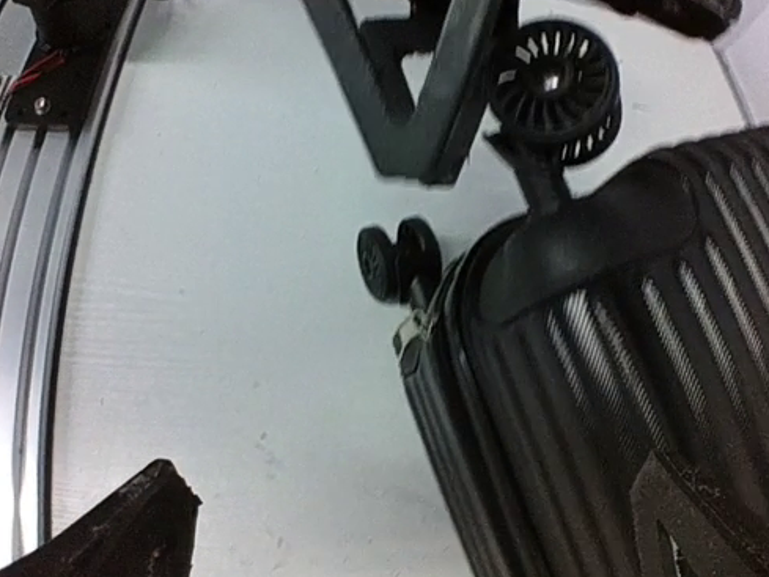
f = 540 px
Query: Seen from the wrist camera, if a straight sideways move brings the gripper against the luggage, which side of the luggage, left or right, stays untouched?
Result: right
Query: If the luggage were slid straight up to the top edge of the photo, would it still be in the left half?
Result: no
